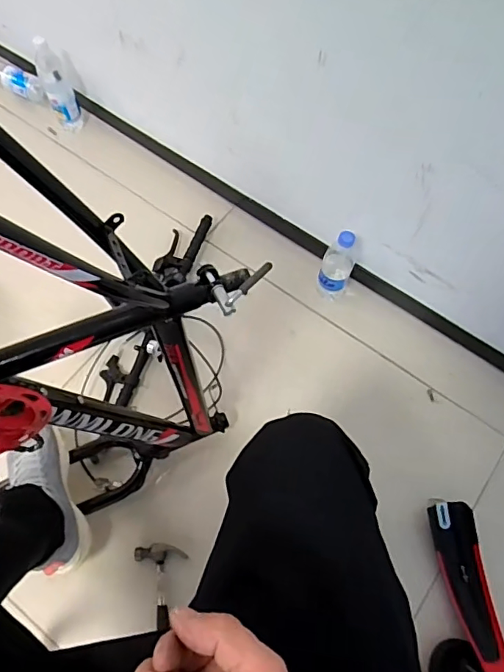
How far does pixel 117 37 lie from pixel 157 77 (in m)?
0.135

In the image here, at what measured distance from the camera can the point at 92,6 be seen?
3.487 ft

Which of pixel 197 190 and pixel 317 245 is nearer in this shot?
pixel 317 245

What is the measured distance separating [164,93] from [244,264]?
1.281 ft

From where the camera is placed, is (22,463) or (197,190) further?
(197,190)

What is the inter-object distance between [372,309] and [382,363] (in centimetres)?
12.8

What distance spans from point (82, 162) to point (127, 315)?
0.888 m

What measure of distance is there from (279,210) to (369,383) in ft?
1.386

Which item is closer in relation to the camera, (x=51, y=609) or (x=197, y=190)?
(x=51, y=609)

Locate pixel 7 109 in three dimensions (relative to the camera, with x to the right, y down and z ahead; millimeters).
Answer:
(-663, -615, 1350)

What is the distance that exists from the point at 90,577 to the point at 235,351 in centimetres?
50.5

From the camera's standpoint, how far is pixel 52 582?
873 millimetres

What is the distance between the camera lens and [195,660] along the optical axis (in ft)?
0.997

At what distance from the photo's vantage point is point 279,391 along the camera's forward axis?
1.064m

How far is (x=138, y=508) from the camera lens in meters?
0.939

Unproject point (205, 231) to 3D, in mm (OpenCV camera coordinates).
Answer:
(-109, -243, 1161)

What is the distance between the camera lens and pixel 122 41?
1.047 m

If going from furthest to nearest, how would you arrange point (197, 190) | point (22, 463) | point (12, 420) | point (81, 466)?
point (197, 190) > point (81, 466) > point (22, 463) > point (12, 420)

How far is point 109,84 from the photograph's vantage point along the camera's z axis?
1158 mm

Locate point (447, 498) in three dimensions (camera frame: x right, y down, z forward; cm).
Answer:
(36.8, 30.6, 93.5)

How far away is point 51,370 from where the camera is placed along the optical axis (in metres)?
1.016

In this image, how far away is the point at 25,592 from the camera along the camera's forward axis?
0.857 metres

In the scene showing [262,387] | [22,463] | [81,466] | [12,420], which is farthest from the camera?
[262,387]
